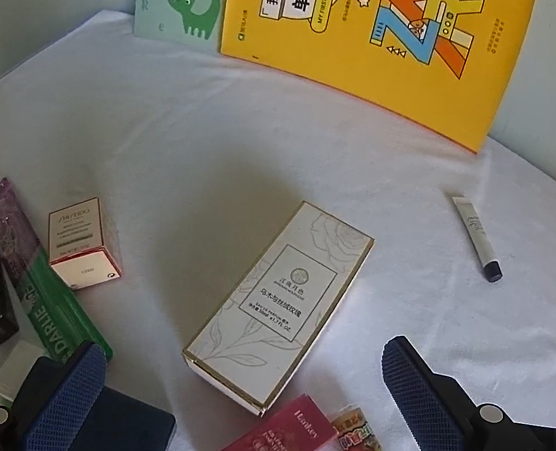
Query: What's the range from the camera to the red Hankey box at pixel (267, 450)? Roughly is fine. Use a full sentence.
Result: The camera's distance to the red Hankey box at pixel (267, 450) comes out to 136 mm.
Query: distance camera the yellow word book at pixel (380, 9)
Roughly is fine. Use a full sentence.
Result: The yellow word book at pixel (380, 9) has a depth from the camera of 293 mm.
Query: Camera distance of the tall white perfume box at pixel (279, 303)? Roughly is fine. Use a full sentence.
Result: Seen from the camera, the tall white perfume box at pixel (279, 303) lies at a depth of 158 mm.
